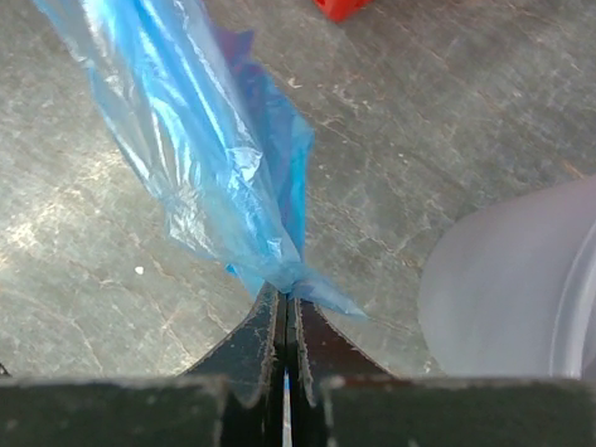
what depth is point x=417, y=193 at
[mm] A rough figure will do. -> 474 mm.
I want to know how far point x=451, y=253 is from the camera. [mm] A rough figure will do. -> 417 mm.
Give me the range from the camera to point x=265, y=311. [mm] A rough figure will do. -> 113 mm.
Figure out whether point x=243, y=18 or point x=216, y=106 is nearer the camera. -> Point x=216, y=106.
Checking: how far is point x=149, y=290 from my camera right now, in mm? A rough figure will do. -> 453 mm.
